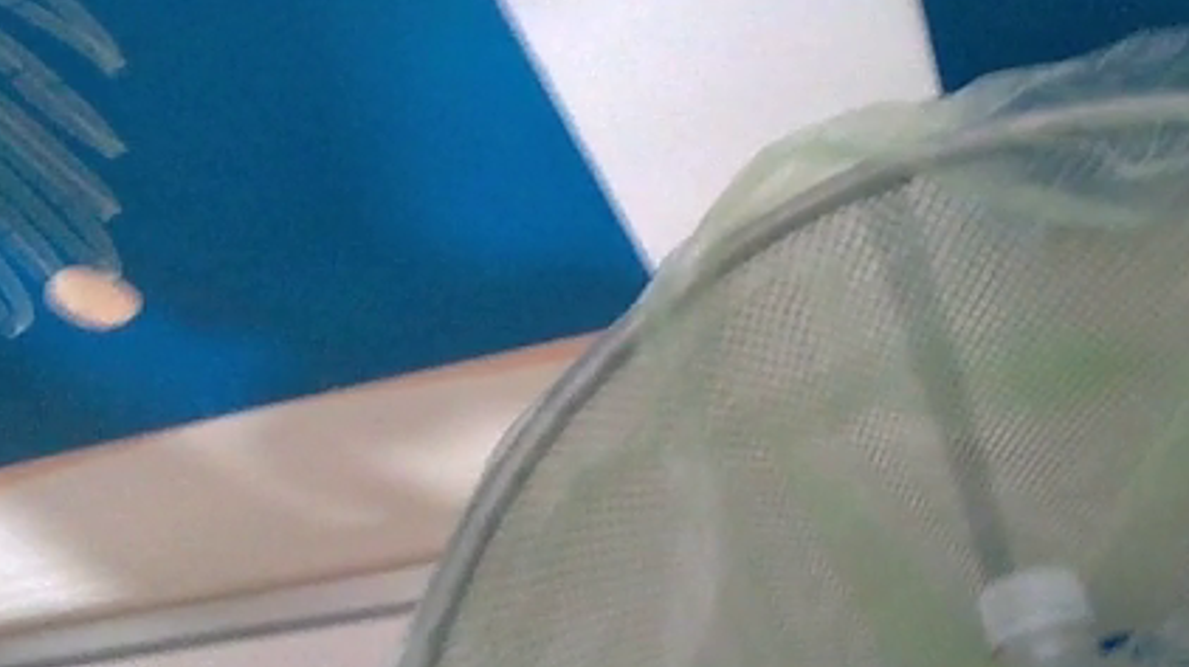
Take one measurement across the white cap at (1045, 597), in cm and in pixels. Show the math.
True size ≈ 3.1 cm
Opposite edges: (980, 617), (1083, 587)
Size in pixels = √((1083 - 980)² + (617 - 587)²) = 107 px
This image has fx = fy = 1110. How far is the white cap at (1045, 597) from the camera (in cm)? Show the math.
Distance from the camera = focal length · true size / size in pixels = 1110 · 3.1 / 107 = 32.2 cm
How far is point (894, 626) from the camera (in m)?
0.34
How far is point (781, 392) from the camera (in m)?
0.27
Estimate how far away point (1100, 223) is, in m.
0.25
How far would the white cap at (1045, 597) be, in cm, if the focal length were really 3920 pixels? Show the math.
Distance from the camera = focal length · true size / size in pixels = 3920 · 3.1 / 107 = 113.6 cm
